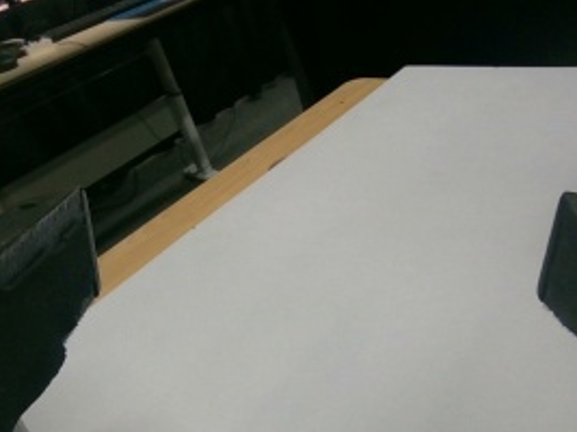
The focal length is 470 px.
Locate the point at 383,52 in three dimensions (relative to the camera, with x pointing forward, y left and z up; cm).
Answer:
(132.5, -26.6, 45.7)

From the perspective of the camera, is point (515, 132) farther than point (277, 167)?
No

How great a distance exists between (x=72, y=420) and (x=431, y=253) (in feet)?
0.897

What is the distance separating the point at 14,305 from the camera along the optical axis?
0.220 feet

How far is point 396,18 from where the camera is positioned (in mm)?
1230

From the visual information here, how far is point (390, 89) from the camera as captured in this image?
61.7 centimetres

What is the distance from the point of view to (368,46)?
1361mm

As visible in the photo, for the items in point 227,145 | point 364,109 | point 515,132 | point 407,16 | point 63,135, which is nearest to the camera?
point 515,132

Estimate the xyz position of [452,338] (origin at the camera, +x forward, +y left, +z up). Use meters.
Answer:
(0.281, -0.099, -0.073)

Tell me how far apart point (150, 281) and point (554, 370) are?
1.013ft

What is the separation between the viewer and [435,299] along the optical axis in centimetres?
30.9

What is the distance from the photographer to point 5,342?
0.212ft

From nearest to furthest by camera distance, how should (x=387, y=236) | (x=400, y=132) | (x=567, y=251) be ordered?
(x=567, y=251), (x=387, y=236), (x=400, y=132)

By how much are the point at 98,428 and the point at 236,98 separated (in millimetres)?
2368

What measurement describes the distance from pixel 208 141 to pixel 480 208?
2.035m

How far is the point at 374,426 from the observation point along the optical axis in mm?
248

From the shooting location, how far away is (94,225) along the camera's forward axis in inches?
76.04

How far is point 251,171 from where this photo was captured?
57.4 centimetres

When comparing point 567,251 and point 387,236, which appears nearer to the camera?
point 567,251

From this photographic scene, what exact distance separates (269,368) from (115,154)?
5.424 ft

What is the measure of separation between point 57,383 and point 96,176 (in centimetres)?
155.2

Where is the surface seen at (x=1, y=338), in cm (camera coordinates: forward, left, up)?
(6.4, 4.0, -1.7)
